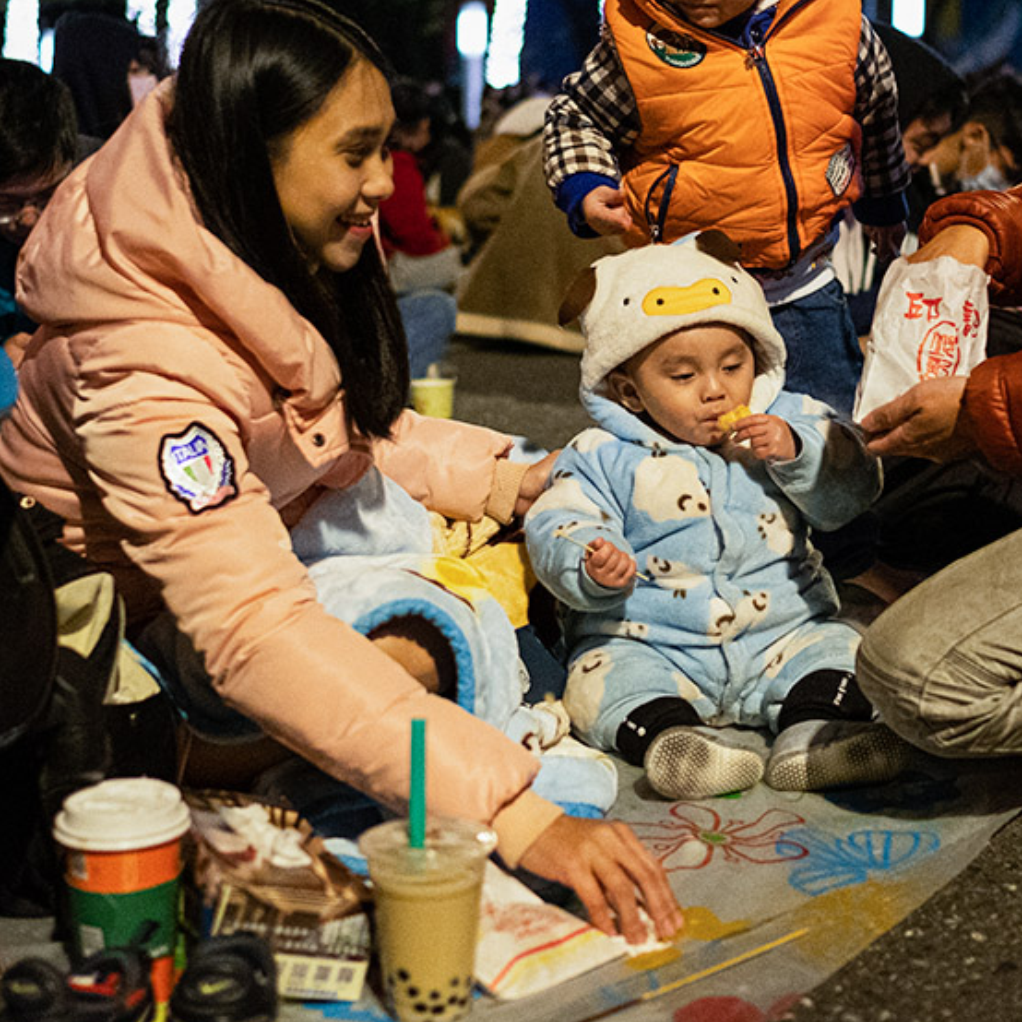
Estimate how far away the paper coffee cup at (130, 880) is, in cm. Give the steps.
Edges: (173, 785), (160, 1011)
True size ≈ 28.0 cm
Size in the image = √((173 − 160)² + (1011 − 785)²) = 226 px
Focal length ≈ 1780 px
Distance from the camera = focal length × true size / size in the image = 1780 × 28.0 / 226 = 220.5 cm
